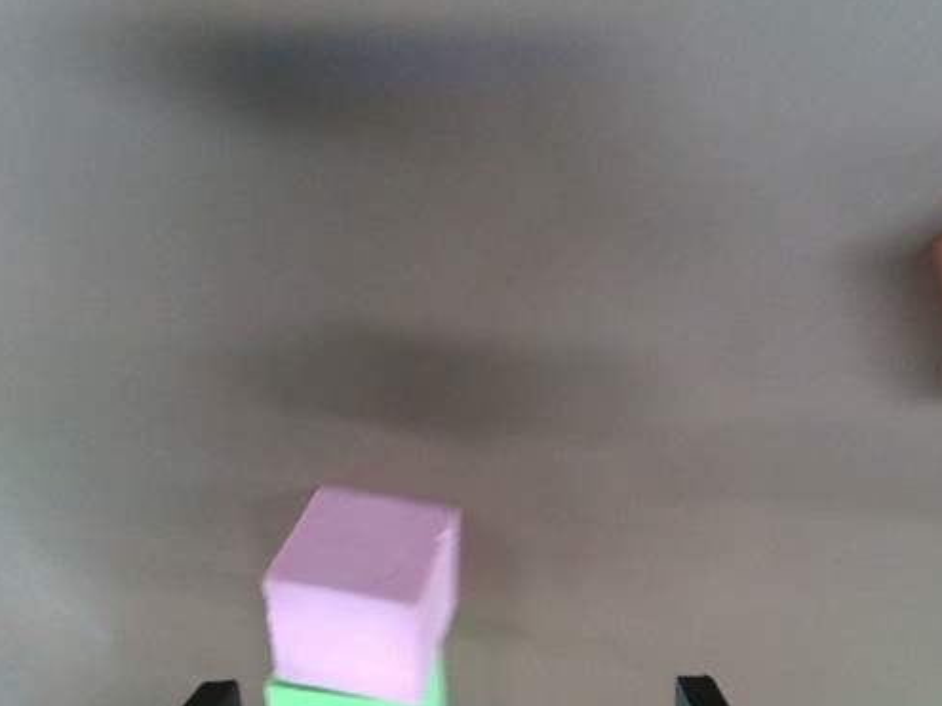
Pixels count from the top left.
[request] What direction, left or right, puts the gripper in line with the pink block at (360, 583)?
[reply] left
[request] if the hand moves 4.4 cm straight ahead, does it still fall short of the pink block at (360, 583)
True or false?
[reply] true
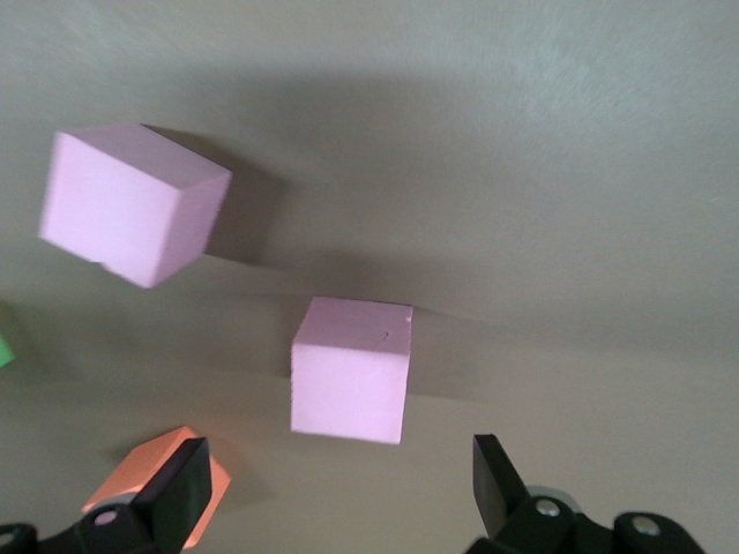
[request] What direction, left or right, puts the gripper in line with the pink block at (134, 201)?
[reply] left
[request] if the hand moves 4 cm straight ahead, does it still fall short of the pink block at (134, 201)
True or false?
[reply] true
